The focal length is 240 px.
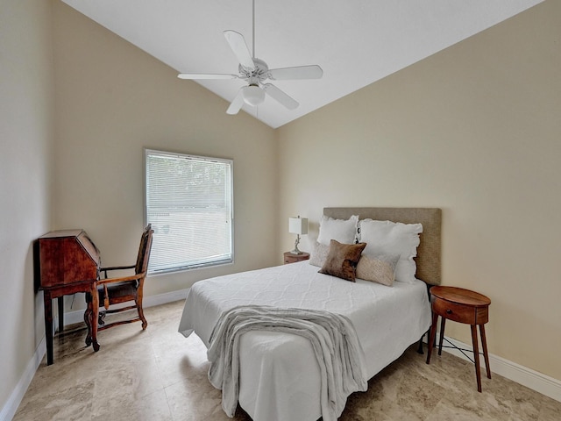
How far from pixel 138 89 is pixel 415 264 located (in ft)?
12.8

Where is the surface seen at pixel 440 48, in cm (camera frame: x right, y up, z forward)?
(153, 155, 225)

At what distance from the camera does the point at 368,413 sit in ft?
5.08

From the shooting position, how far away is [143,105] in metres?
3.11

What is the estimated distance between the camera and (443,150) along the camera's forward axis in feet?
7.50

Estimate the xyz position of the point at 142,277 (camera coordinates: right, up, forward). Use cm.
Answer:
(-150, -73, 255)

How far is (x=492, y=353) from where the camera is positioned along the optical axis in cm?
200

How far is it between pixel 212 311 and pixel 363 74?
2.92 metres

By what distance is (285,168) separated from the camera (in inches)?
169

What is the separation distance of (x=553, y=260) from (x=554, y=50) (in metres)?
1.51

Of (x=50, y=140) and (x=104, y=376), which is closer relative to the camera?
(x=104, y=376)

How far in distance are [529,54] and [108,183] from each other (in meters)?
4.26

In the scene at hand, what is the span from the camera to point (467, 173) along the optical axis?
2.13 meters

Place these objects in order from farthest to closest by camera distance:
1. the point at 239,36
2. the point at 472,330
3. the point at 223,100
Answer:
the point at 223,100 > the point at 472,330 > the point at 239,36

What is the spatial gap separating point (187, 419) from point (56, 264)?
1709 mm

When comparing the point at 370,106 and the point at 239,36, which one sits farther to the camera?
the point at 370,106

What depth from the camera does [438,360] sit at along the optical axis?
2.10 metres

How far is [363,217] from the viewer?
2.93 metres

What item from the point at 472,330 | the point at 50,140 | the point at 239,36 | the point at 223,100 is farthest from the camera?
the point at 223,100

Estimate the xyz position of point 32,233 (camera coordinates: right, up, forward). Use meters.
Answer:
(-2.11, -0.20, 2.01)

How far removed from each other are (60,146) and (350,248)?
11.0ft

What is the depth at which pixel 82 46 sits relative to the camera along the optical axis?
2.73 metres
